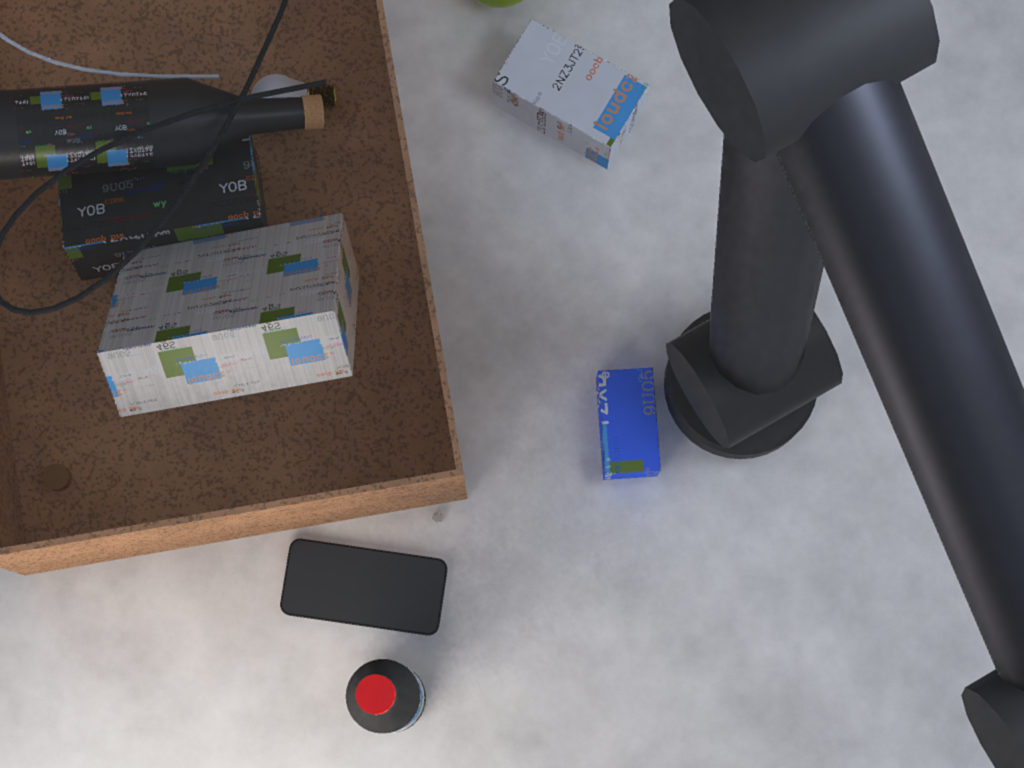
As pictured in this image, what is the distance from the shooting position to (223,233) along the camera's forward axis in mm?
1712

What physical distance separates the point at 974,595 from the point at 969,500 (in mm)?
72

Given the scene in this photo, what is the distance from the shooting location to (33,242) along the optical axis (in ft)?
5.825

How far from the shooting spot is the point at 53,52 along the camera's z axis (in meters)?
1.807

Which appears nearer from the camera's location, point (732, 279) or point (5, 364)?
point (732, 279)

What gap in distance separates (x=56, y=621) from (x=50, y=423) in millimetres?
178

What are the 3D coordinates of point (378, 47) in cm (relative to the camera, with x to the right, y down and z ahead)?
(-12.5, -31.4, 181.0)

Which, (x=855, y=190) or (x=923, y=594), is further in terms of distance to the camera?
(x=923, y=594)

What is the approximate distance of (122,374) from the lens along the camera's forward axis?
1587 millimetres

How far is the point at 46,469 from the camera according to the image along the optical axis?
1726 mm

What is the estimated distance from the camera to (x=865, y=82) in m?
1.061

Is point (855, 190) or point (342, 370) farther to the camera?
point (342, 370)

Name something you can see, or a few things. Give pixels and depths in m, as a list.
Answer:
- box (232,316): 1.584 m

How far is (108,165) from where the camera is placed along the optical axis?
1.659 m

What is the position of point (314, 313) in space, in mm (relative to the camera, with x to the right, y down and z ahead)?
(-159, -57, 1563)

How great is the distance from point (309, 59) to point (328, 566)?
1.554 feet

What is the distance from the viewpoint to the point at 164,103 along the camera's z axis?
1.649 meters

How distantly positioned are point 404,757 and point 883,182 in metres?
0.820
